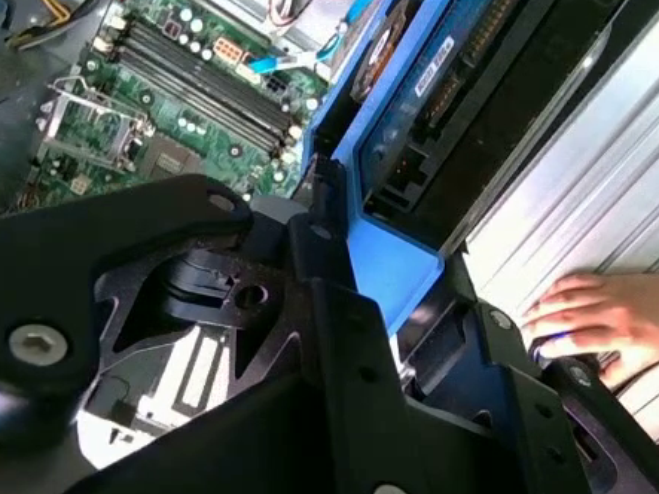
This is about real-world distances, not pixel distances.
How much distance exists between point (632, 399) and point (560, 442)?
0.67 m

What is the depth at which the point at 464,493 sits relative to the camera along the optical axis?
78 mm

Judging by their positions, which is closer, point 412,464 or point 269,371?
point 412,464

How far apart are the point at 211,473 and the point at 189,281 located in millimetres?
45

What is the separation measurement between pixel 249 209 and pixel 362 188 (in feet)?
0.14

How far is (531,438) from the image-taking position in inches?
3.35

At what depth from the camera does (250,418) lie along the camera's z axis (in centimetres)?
7.4

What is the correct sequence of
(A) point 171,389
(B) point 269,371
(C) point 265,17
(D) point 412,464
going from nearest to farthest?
1. (D) point 412,464
2. (B) point 269,371
3. (C) point 265,17
4. (A) point 171,389

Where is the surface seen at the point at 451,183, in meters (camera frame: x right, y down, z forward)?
(0.029, -0.015, 0.141)

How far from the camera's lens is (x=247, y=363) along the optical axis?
10.8 cm

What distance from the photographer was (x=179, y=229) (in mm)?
95

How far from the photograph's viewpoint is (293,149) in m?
0.46

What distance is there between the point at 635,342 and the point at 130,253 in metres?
0.50

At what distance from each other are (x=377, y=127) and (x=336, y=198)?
0.094ft

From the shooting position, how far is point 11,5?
430 millimetres

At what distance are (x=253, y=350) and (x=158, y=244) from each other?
1.20 inches

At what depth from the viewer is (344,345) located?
8.4cm

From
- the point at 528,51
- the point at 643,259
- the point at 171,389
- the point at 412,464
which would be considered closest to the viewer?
the point at 412,464

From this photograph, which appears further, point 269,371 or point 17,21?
point 17,21

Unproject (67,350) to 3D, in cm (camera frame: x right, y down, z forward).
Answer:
(-3.0, 1.2, 6.7)

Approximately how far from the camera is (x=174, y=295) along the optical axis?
10.4cm

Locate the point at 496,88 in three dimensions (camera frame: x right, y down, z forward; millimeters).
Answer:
(38, -36, 133)

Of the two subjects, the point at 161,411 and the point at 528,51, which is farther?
the point at 161,411
